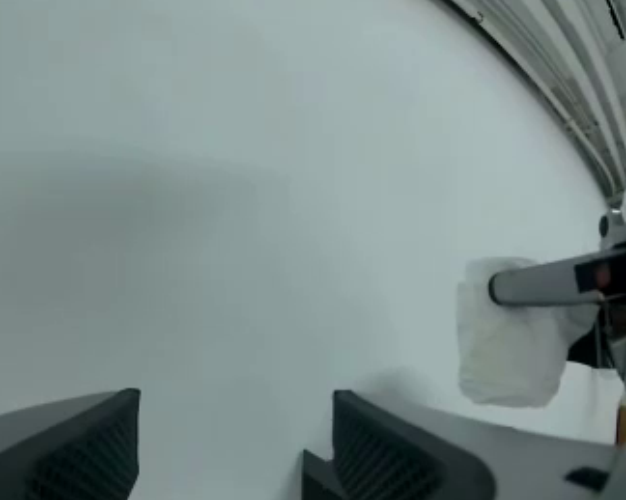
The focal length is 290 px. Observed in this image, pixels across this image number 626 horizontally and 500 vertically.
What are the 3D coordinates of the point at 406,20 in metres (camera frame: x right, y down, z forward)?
(0.296, -0.638, 0.717)

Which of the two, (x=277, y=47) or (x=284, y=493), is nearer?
(x=284, y=493)

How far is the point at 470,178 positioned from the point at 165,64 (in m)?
0.52

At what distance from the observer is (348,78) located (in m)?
0.41

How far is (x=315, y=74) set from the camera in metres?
0.38

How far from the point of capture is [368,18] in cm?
57.3

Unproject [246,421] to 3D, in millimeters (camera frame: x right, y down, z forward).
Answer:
(-45, 130, 196)

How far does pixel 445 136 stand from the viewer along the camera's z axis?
0.52 metres

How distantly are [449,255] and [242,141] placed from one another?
0.998 feet

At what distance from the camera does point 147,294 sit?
18.4cm

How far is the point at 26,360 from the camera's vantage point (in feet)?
0.41

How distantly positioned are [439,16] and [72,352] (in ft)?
4.72

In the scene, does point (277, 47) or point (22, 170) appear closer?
point (22, 170)

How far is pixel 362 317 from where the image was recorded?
11.16 inches

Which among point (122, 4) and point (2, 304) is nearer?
point (2, 304)

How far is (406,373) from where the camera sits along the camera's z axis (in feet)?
0.97

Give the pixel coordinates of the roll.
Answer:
(509, 336)

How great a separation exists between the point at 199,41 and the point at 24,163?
0.812ft
